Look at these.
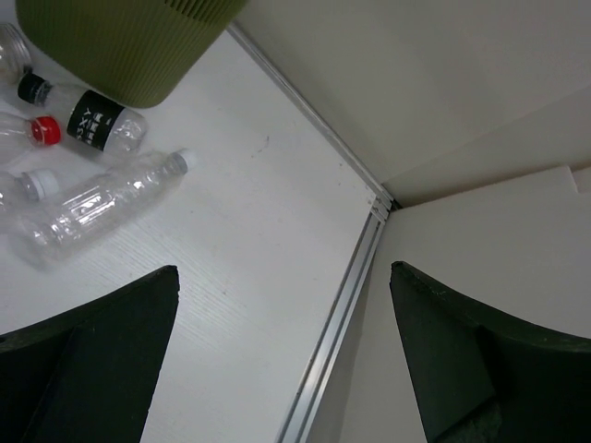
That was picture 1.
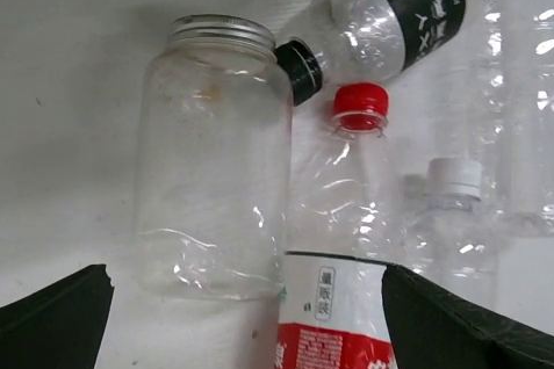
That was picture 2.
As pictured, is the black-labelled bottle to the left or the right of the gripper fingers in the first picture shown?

Left

